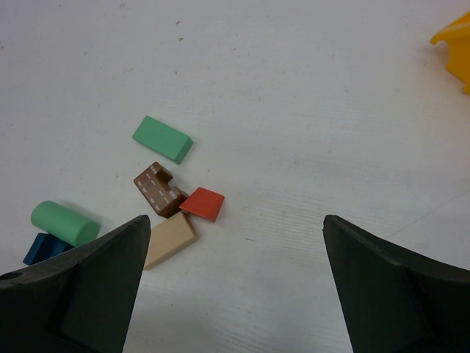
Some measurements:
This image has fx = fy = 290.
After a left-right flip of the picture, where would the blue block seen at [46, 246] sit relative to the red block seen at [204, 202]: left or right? Right
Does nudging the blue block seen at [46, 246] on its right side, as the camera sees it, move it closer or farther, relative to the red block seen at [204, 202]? Farther
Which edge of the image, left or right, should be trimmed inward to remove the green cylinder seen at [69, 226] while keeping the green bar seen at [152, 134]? Left
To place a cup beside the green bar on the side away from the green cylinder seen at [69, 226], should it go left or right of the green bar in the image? Right
